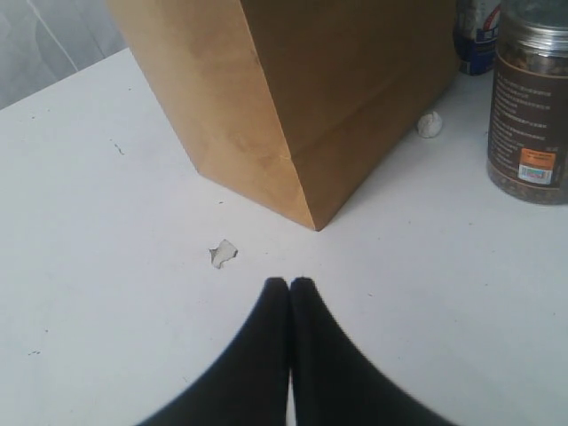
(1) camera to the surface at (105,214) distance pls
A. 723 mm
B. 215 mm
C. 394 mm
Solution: C. 394 mm
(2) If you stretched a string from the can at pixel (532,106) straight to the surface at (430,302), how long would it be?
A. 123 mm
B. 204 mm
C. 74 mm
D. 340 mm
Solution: A. 123 mm
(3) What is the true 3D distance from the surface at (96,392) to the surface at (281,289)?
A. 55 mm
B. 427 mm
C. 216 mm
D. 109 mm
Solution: C. 216 mm
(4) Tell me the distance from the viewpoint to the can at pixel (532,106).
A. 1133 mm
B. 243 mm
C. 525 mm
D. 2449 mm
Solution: B. 243 mm
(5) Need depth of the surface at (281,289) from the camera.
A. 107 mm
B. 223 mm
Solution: A. 107 mm
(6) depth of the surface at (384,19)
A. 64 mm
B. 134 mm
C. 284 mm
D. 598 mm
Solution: C. 284 mm
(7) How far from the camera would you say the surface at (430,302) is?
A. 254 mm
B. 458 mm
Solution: A. 254 mm
